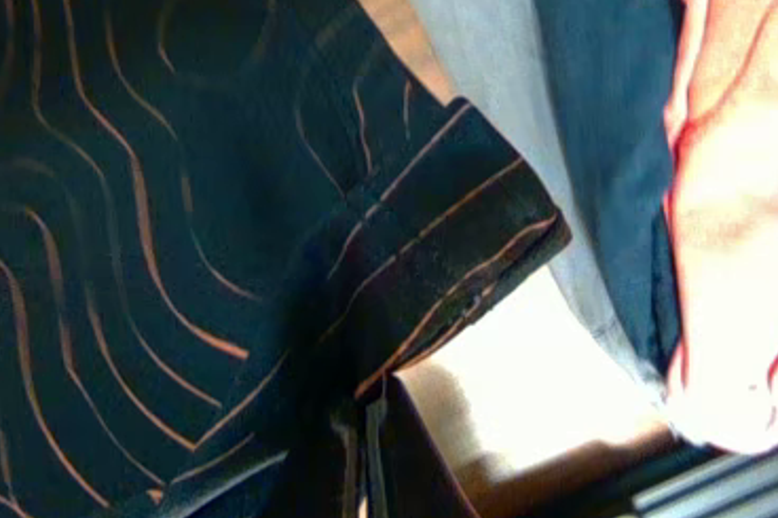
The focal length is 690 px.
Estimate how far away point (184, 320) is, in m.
0.262
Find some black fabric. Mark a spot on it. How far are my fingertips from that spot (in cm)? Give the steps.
Where the fingertips would meet: pixel (355, 435), depth ≈ 9.5 cm
Black fabric: pixel (609, 7), depth ≈ 20.6 cm
Forward = object depth − fingertip depth = 20.6 − 9.5 = 11.1 cm
Right of the fingertips ≈ 7.6 cm
Down from the fingertips ≈ -8.8 cm
Distance = √(forward² + right² + down²) = √(11.1² + 7.6² + (-8.8)²) = 16.1 cm
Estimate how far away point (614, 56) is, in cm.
21.1
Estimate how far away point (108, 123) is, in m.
0.246
